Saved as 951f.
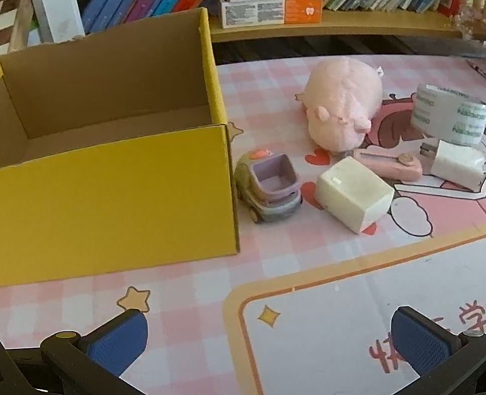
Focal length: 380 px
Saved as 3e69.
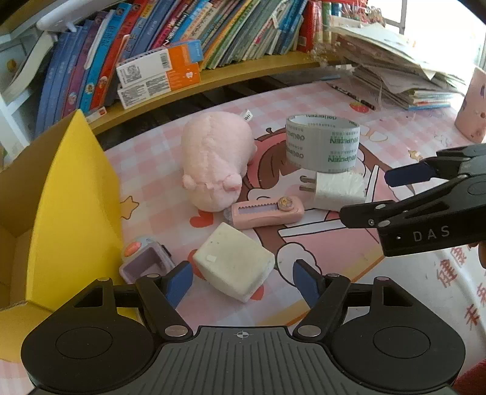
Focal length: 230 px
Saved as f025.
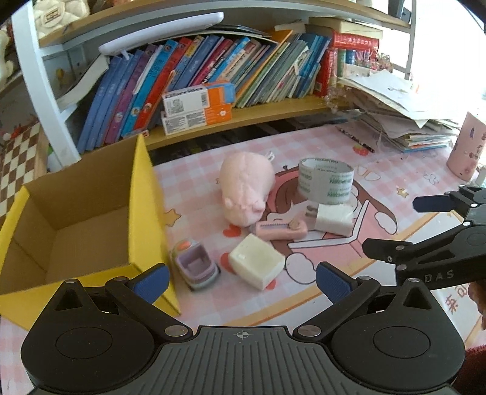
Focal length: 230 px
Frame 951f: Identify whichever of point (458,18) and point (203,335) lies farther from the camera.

Point (458,18)

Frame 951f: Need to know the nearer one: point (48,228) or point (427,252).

Point (48,228)

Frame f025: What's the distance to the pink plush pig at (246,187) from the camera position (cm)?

27 centimetres

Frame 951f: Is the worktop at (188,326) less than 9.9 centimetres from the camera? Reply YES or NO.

NO

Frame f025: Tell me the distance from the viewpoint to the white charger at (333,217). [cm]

28 centimetres

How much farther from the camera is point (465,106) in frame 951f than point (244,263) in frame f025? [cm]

6 centimetres

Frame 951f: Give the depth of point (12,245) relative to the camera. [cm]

23 centimetres

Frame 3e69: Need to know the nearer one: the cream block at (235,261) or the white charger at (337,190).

The cream block

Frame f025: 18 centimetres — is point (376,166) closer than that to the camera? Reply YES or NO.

NO

